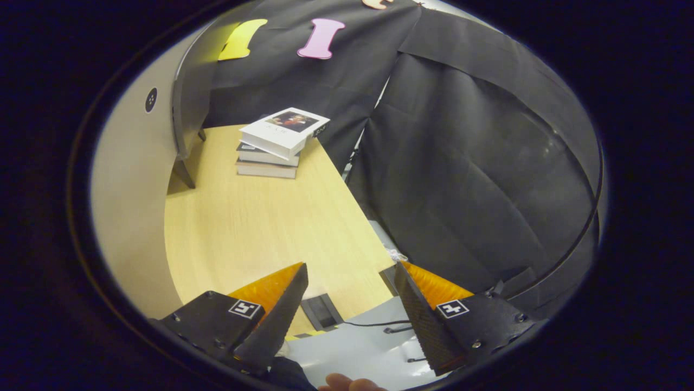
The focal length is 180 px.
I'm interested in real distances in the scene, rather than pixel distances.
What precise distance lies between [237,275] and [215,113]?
684 millimetres

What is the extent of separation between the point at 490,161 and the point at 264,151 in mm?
853

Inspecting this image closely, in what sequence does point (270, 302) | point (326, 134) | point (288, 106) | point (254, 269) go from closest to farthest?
1. point (270, 302)
2. point (254, 269)
3. point (288, 106)
4. point (326, 134)

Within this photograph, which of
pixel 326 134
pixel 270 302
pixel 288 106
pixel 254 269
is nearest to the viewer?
pixel 270 302

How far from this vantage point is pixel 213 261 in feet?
0.729

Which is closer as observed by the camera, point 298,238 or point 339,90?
point 298,238

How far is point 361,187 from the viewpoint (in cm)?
128.8

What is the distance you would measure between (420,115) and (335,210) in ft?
2.473

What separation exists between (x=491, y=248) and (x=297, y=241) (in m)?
0.934

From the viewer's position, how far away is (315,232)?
1.111ft

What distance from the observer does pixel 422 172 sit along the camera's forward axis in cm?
87.7

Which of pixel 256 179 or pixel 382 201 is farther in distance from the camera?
pixel 382 201

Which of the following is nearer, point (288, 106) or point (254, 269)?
point (254, 269)

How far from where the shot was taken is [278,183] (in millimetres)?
401

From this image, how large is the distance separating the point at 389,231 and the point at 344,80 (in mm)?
1184

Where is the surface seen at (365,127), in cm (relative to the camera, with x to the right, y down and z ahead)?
(10.8, -52.9, 102.7)

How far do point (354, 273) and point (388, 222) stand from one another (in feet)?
3.246

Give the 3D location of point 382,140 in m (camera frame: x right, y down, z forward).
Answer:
(0.203, -0.407, 0.980)

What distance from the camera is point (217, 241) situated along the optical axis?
9.86 inches

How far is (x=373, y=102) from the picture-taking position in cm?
87.6

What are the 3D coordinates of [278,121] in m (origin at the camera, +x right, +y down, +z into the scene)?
(-0.189, -0.237, 0.395)

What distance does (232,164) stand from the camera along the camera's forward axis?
1.279 feet

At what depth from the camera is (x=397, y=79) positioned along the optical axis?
0.733 meters
